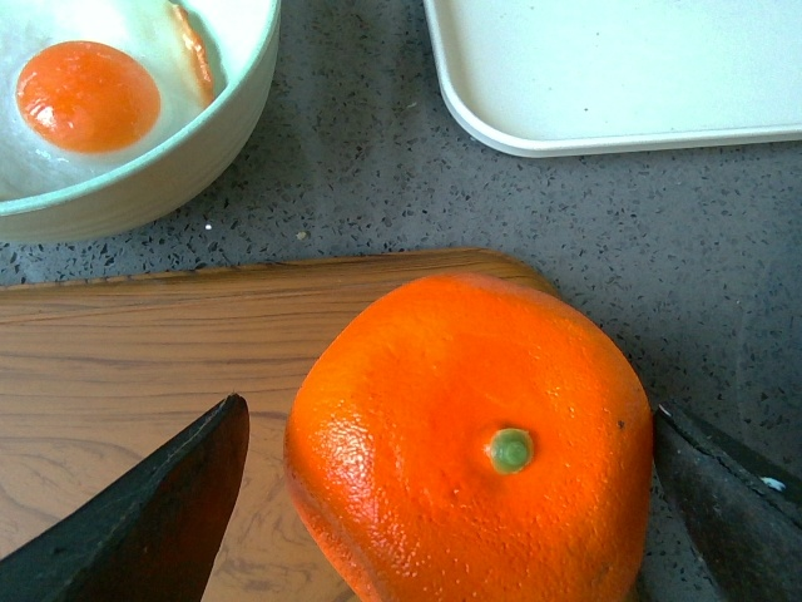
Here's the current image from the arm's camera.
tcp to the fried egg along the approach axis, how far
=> Roughly 8.7 cm.
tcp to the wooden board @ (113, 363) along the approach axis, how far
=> Roughly 3.5 cm.
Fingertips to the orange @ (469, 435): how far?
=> Roughly 1.9 cm.
